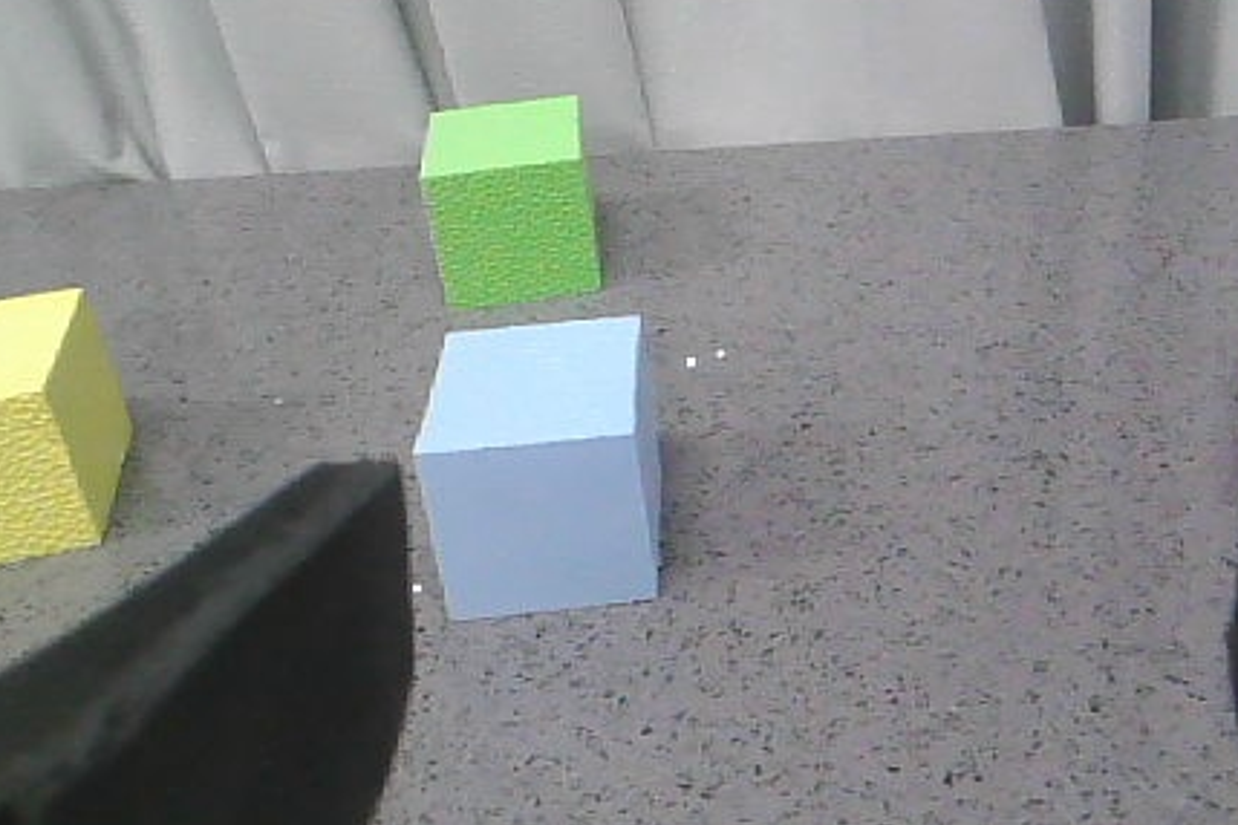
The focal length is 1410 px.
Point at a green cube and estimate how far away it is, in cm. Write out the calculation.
Location: (509, 194)
Endpoints: (494, 104), (522, 301)
Span in the image = sqrt((522 - 494)^2 + (301 - 104)^2) = 199 px
Actual span ≈ 8.1 cm
Distance = focal length * actual span / span in the image = 1410 * 8.1 / 199 = 57.4 cm
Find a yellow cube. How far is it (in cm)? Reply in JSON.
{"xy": [10, 411], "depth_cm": 42.2}
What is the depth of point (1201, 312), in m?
0.527
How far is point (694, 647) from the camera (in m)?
0.396
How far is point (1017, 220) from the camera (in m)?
0.598
